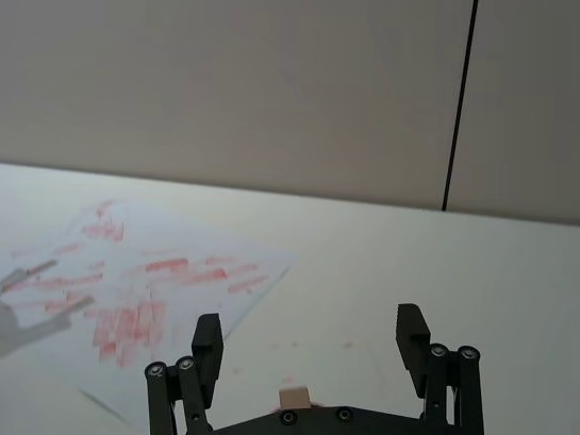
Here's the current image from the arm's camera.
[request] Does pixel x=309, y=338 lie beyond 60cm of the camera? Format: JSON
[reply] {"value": false}
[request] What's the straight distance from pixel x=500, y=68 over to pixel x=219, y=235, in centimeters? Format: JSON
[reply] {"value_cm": 33}
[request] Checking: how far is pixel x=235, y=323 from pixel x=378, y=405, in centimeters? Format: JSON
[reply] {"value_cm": 14}
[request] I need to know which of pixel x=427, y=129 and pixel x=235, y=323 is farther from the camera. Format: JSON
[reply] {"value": "pixel x=427, y=129"}
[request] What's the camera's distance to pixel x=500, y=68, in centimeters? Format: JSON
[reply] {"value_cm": 39}
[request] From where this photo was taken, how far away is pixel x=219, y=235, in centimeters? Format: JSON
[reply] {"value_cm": 48}
